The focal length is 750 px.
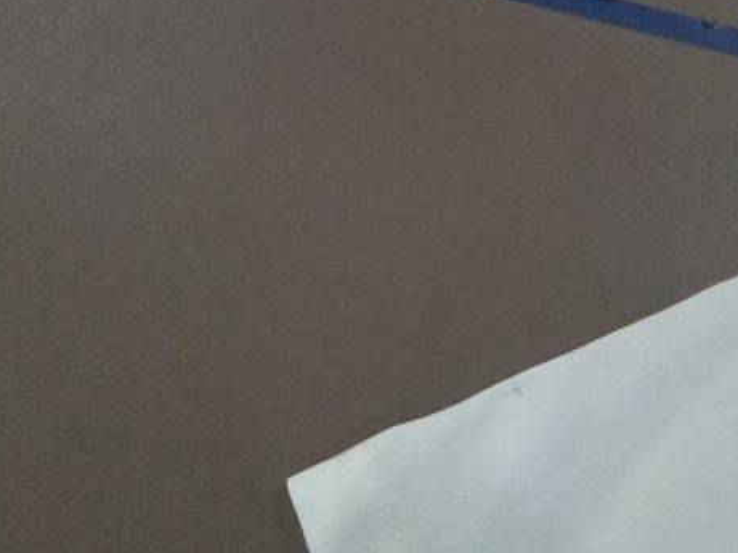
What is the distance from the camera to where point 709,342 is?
17.5cm

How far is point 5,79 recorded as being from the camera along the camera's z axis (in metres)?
0.203

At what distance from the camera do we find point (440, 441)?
0.167 meters

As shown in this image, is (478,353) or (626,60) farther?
(626,60)

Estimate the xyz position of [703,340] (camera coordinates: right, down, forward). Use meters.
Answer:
(0.078, 0.015, 0.175)

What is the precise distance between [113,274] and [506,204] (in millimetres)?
100

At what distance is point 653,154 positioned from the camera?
0.195m

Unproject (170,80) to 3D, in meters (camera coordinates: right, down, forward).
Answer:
(-0.054, -0.053, 0.203)

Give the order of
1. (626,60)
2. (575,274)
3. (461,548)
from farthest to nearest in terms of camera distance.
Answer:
(626,60), (575,274), (461,548)

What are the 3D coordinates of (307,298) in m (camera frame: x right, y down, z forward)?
(-0.015, 0.005, 0.181)

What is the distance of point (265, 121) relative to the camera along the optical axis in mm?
198

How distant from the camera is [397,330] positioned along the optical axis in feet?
0.584

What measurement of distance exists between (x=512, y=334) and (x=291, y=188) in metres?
0.067

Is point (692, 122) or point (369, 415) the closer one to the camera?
point (369, 415)

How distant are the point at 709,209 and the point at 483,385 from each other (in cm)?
7.5

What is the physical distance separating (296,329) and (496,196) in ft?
0.201

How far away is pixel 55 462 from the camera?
16.7 cm

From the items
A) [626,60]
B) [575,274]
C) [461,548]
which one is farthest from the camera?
[626,60]

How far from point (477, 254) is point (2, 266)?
0.384 feet

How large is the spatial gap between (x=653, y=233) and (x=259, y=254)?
0.324 feet

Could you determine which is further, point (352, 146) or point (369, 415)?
point (352, 146)

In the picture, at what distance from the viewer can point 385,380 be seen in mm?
174

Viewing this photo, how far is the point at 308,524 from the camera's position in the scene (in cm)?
16.2
